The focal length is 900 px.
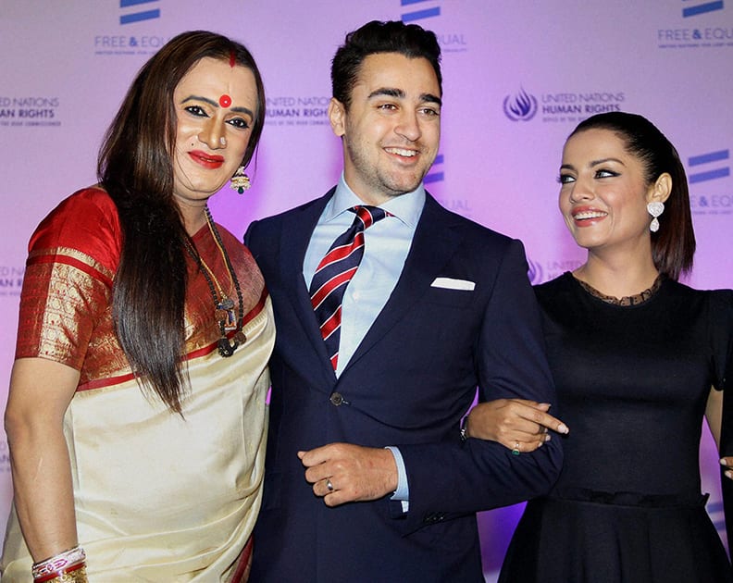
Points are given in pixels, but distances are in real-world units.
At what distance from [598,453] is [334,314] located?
0.81 metres

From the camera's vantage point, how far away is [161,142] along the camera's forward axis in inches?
80.4

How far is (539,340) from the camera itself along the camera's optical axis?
2213 mm

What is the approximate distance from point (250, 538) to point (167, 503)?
343 millimetres

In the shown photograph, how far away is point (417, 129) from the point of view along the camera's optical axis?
237cm

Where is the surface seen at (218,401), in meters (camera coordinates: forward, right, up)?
(2.02, -0.33, -0.25)

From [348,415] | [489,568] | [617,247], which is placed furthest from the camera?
[489,568]

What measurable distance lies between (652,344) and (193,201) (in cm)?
128

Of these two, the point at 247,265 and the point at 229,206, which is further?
the point at 229,206

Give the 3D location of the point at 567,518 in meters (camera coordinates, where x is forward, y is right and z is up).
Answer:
(2.38, 0.53, -0.60)

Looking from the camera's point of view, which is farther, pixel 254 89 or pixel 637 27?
pixel 637 27

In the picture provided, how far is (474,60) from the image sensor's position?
4.48 m

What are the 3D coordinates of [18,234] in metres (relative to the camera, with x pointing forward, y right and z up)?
(4.36, -1.69, 0.28)

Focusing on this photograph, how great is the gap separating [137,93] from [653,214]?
1480mm

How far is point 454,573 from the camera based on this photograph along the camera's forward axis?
2.15m

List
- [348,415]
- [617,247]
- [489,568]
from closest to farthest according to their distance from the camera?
[348,415], [617,247], [489,568]

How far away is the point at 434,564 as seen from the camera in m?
2.12

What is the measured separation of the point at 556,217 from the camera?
4426 mm

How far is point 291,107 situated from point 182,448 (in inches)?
110

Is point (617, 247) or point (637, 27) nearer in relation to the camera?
point (617, 247)

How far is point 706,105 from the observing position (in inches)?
179

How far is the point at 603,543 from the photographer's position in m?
2.33

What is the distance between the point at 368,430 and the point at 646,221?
1.10 metres
